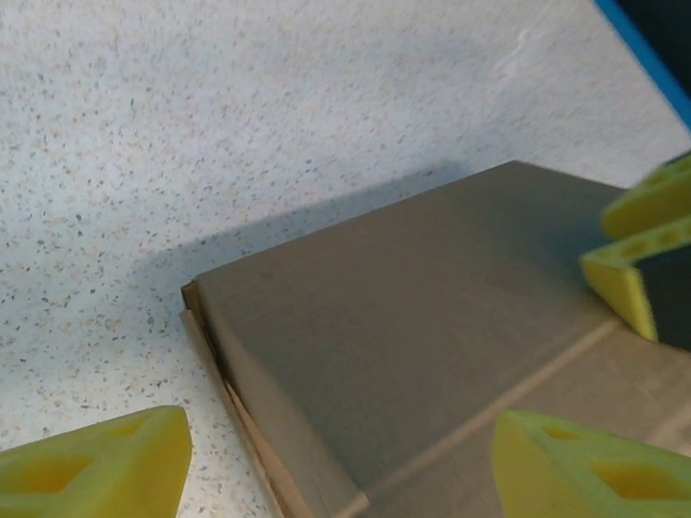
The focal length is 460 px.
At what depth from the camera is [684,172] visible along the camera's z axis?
205 mm

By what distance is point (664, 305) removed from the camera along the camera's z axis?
0.169m

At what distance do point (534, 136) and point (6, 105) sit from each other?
1.495 feet

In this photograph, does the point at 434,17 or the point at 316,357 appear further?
the point at 434,17

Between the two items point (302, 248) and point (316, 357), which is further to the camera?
point (302, 248)

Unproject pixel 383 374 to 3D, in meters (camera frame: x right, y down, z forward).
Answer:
(0.014, 0.043, 0.173)

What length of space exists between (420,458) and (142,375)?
0.615 feet

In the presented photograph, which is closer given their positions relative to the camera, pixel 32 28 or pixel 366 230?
pixel 366 230

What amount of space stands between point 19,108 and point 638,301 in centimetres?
38.0

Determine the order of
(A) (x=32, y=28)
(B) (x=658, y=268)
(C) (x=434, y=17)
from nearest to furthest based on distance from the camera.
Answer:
(B) (x=658, y=268)
(A) (x=32, y=28)
(C) (x=434, y=17)

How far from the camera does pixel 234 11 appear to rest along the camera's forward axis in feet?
1.347

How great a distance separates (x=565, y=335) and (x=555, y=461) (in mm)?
130

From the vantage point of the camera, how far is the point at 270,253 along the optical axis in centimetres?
26.0

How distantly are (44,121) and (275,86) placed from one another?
177 millimetres

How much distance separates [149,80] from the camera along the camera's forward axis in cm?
35.1

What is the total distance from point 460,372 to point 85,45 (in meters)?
0.364

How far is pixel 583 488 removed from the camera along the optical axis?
0.061 metres

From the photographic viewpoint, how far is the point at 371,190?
14.72 inches

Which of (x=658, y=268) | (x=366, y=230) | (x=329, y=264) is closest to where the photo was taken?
(x=658, y=268)

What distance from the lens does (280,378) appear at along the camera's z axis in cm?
17.5

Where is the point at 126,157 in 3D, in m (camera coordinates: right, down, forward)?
(-0.155, -0.071, 0.317)

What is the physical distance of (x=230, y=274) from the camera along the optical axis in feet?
0.804

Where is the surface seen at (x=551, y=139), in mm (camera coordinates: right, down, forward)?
(213, -124, 477)
